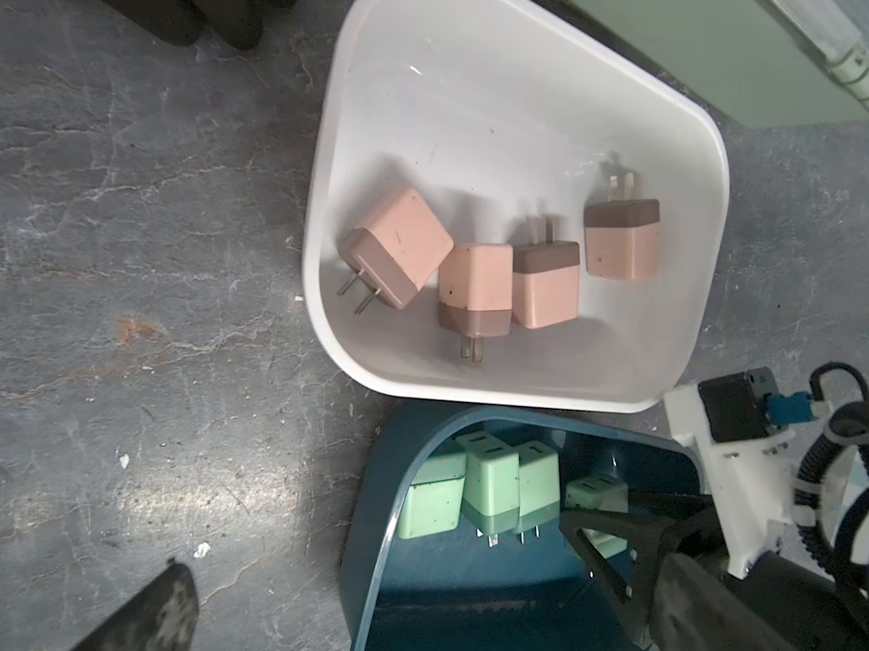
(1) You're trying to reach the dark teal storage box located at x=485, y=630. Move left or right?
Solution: right
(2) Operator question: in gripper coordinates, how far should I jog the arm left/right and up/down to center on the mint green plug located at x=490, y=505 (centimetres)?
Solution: right by 4.2 cm and down by 11.3 cm
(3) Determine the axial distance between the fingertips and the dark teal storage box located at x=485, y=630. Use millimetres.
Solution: 130 mm
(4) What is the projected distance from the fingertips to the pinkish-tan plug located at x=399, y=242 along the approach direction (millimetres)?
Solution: 161 mm
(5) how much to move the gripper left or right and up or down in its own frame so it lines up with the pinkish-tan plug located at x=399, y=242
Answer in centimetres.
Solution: left by 1.0 cm and up by 2.9 cm
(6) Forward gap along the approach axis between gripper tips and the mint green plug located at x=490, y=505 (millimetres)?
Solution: 140 mm
